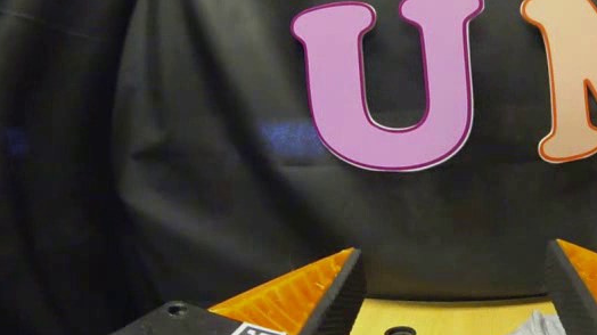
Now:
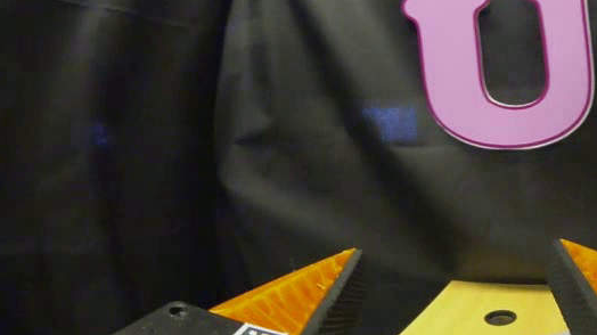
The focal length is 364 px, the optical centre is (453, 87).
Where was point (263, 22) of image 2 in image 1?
[160, 35]
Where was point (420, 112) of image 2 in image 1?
[306, 132]
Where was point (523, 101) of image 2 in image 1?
[405, 125]
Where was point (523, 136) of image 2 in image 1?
[405, 158]
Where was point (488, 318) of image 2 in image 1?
[388, 334]
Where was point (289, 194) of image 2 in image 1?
[186, 211]
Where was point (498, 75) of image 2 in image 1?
[381, 98]
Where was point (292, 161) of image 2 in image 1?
[186, 178]
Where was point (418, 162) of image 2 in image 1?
[305, 181]
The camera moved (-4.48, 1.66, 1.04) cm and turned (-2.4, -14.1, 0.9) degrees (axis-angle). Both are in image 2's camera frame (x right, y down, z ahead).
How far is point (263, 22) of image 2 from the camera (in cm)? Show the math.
Same point in image 1: (160, 35)
Lens distortion: too large to triangulate
Estimated depth ≈ 62.8 cm
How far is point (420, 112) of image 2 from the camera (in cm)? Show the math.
Same point in image 1: (306, 132)
Lens distortion: too large to triangulate
Estimated depth ≈ 60.5 cm
